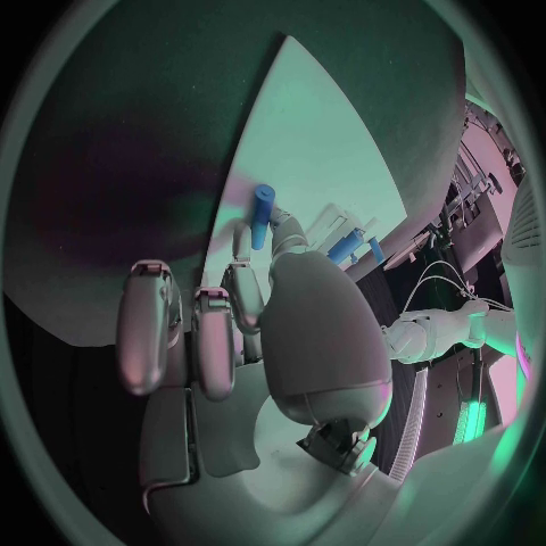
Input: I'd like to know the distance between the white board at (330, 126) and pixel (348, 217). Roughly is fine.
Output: 4 inches
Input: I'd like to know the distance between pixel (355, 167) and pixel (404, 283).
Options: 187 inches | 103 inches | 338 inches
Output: 103 inches
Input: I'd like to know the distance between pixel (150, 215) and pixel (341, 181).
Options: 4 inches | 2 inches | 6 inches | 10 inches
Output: 6 inches
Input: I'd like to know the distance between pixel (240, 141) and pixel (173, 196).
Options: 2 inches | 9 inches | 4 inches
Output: 2 inches
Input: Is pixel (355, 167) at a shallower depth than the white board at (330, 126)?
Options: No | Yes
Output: No
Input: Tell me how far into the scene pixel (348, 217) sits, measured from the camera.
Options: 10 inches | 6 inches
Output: 6 inches
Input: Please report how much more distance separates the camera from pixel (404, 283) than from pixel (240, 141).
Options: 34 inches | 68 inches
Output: 68 inches
